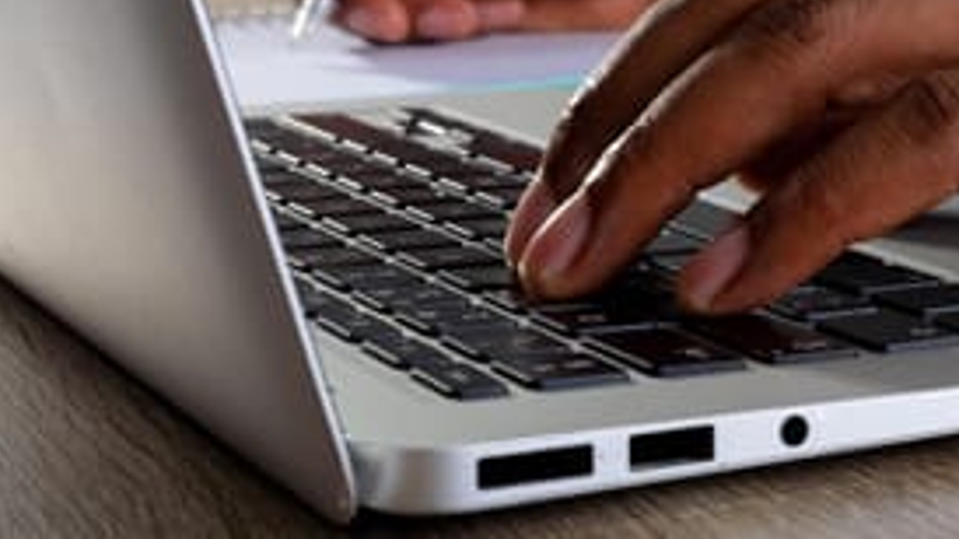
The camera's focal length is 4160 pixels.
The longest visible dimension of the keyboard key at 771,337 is 1.0 inches.
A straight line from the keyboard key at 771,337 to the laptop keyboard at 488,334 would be 1.7 inches long.
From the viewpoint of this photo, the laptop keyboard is 24.8 inches away.
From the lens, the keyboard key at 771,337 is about 24.9 inches away.
